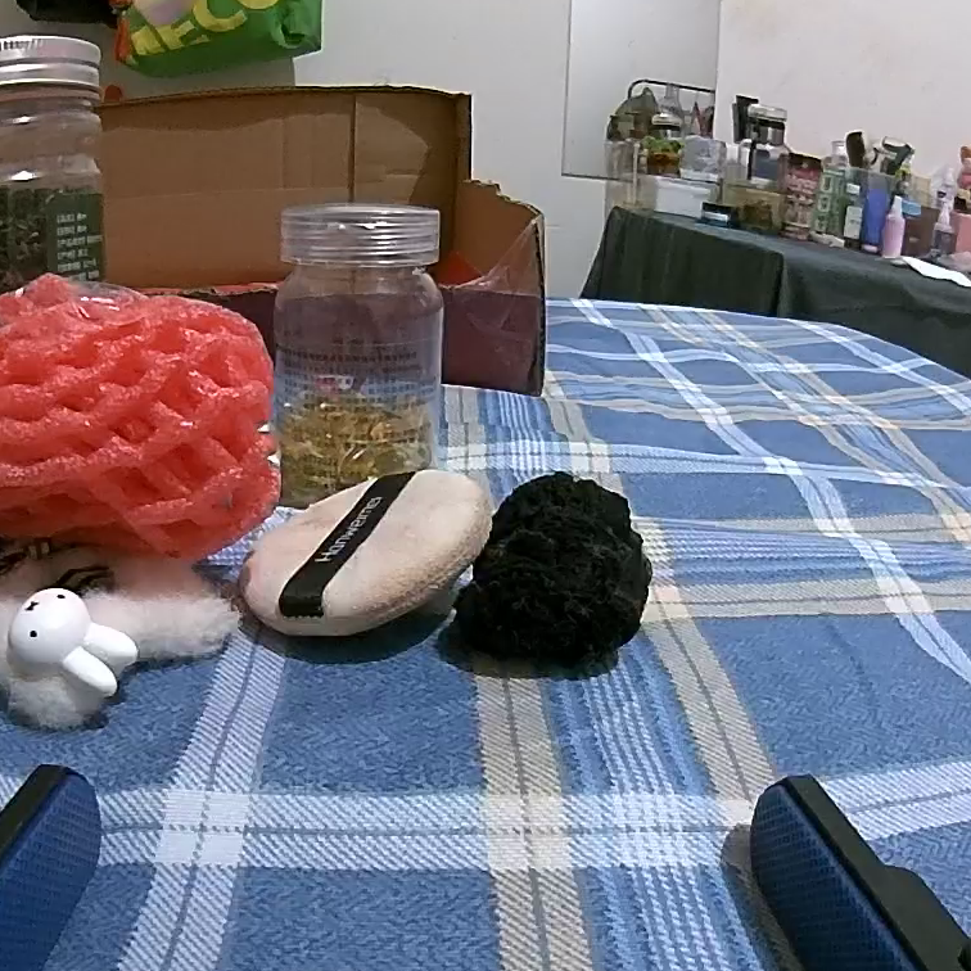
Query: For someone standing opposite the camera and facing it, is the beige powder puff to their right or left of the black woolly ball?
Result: right
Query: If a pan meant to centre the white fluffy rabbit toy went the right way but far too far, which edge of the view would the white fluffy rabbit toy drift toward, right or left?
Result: right
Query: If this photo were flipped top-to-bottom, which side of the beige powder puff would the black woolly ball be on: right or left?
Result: right
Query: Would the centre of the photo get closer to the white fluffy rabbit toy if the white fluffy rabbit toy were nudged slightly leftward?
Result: no
